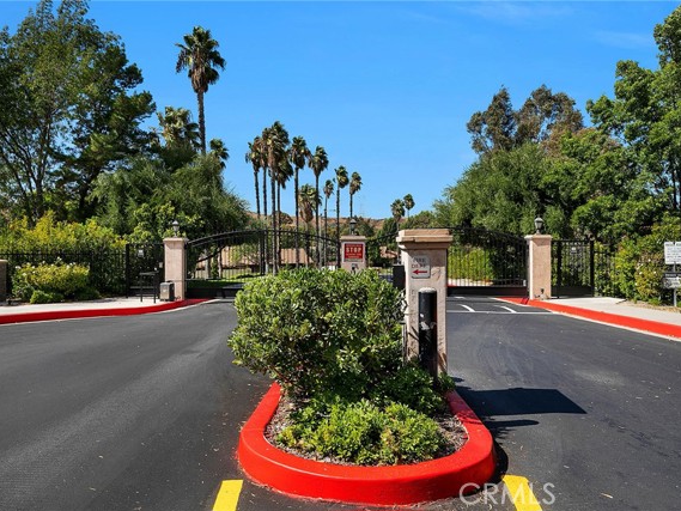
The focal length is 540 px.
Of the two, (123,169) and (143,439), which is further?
(123,169)

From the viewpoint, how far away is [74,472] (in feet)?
13.6

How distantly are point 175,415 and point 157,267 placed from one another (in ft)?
59.9

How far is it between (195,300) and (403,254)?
643 inches

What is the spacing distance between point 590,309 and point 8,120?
94.3 ft

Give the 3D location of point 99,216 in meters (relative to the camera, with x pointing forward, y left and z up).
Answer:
(30.38, 13.77, 2.26)

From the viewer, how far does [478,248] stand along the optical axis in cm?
2861

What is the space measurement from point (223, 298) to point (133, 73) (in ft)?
69.7

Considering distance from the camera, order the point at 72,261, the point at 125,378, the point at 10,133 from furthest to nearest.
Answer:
the point at 10,133 > the point at 72,261 > the point at 125,378

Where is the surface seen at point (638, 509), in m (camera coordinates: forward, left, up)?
(3.67, -1.99, -1.70)

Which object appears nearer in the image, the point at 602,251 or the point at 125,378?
the point at 125,378

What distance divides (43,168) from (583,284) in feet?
98.1

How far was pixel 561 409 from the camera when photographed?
582 cm

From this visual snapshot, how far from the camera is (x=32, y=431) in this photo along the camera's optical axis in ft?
16.7

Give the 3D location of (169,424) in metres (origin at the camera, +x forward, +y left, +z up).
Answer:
(5.34, 1.71, -1.69)

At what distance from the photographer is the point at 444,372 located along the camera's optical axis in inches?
211

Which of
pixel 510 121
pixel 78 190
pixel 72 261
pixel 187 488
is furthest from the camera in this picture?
pixel 510 121

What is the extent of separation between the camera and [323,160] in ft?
226

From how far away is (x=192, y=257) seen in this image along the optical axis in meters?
25.1

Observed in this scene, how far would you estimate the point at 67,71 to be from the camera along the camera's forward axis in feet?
91.1

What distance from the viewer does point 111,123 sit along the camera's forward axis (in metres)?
33.3

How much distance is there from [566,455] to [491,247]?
78.0 feet

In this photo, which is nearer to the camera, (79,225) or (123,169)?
(79,225)
